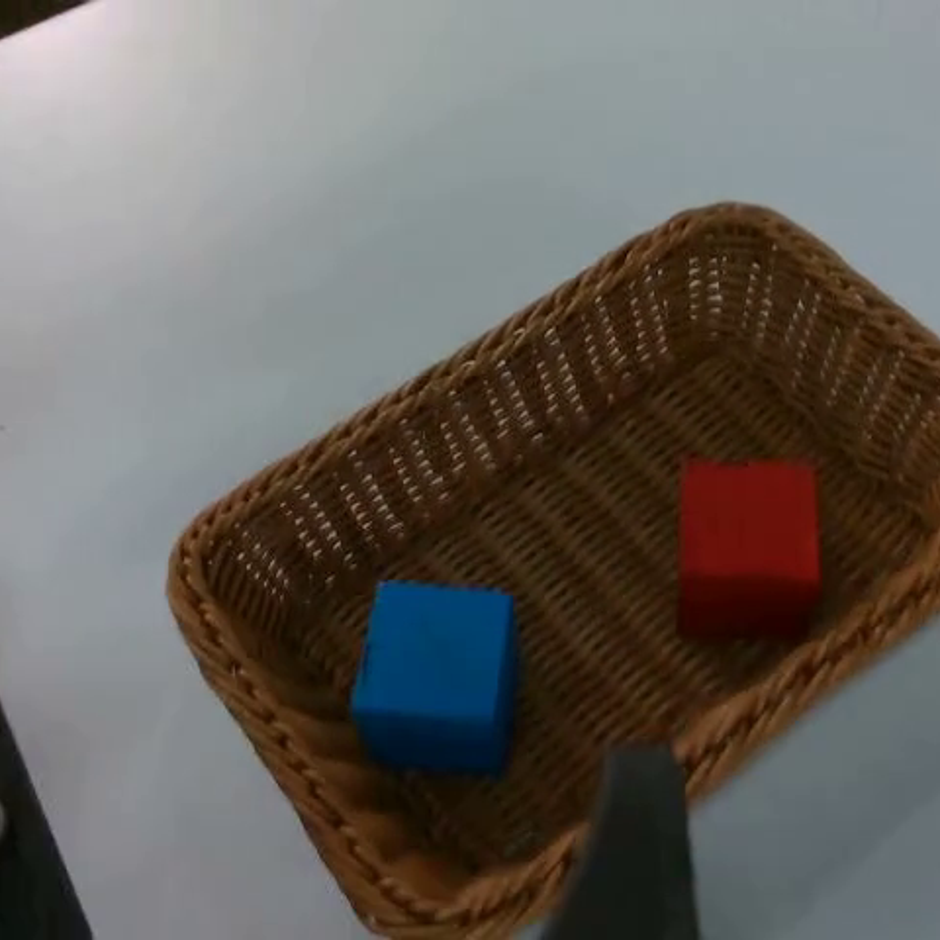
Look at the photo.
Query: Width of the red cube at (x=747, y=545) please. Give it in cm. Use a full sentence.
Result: The real width of the red cube at (x=747, y=545) is roughly 5.0 cm.
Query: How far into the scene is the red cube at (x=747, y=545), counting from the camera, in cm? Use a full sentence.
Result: Seen from the camera, the red cube at (x=747, y=545) lies at a depth of 42.7 cm.
